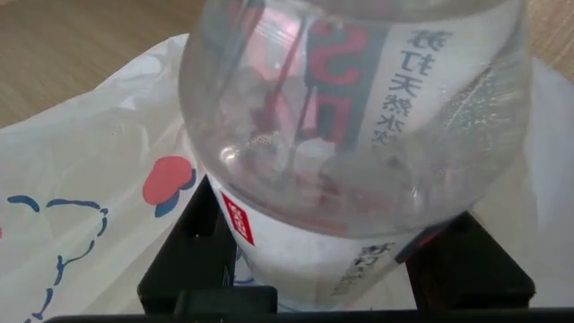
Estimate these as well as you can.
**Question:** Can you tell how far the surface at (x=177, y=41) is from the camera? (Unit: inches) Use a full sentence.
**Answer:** From where the picture was taken, the surface at (x=177, y=41) is about 9 inches away.

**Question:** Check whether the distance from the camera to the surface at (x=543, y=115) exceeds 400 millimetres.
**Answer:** no

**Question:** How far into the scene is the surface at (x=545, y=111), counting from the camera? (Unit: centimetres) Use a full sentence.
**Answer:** The surface at (x=545, y=111) is at a depth of 20 centimetres.

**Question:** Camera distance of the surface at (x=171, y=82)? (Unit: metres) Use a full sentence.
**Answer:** From the lens, the surface at (x=171, y=82) is about 0.21 metres away.

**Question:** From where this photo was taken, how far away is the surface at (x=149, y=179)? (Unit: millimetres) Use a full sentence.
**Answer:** In this image, the depth of the surface at (x=149, y=179) is roughly 166 millimetres.

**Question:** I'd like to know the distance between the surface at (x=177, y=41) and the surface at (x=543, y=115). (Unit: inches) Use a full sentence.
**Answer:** The Euclidean distance from the surface at (x=177, y=41) to the surface at (x=543, y=115) measures 11 inches.

